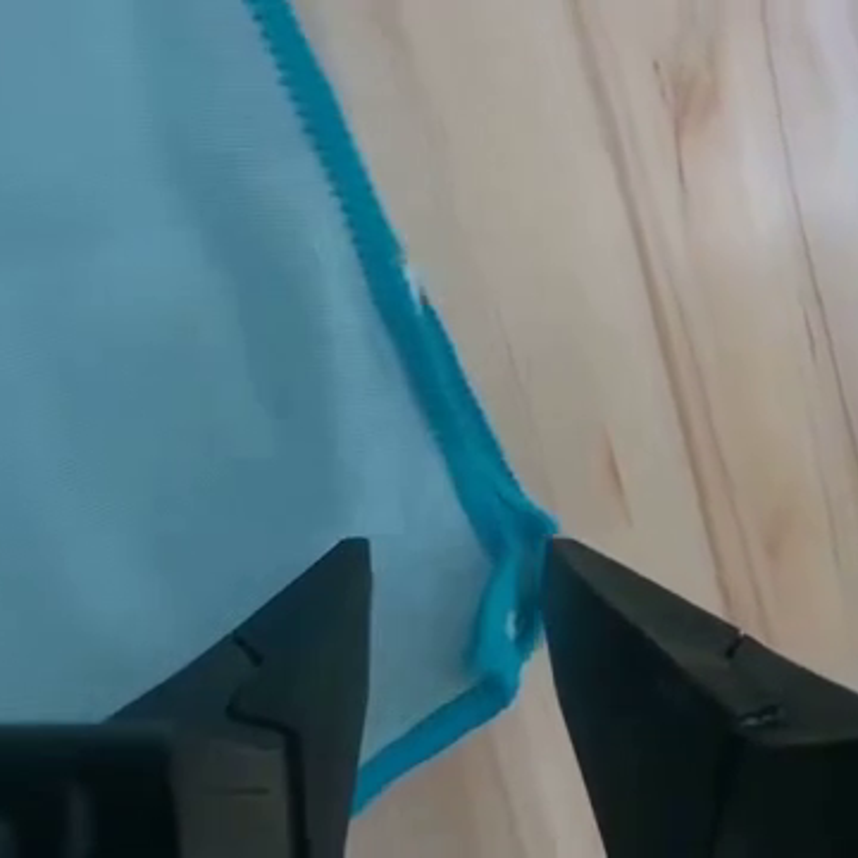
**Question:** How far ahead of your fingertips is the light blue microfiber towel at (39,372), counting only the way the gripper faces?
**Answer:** 0.017 m more.

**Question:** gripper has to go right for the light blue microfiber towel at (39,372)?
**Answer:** no

